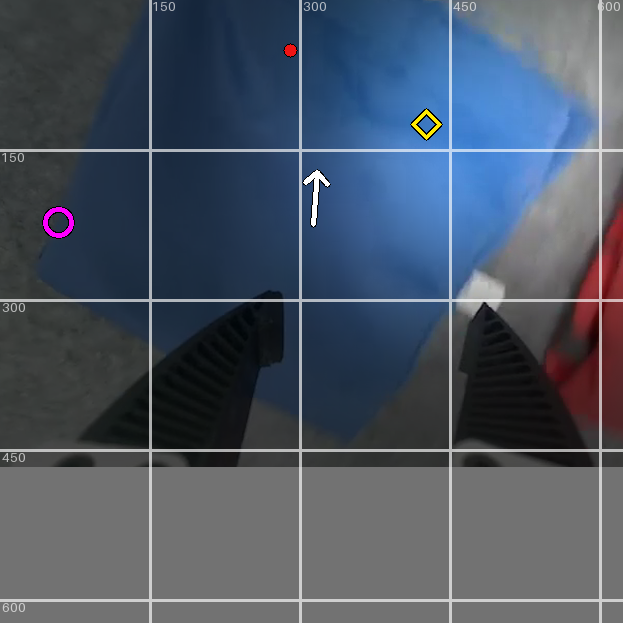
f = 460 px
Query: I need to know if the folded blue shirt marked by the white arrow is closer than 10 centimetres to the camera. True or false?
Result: False
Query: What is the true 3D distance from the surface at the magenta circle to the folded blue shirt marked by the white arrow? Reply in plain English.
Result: Estimated: 11.4 centimetres.
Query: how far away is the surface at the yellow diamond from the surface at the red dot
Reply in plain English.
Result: Looks like 5.9 centimetres.
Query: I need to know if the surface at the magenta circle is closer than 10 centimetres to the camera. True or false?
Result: False
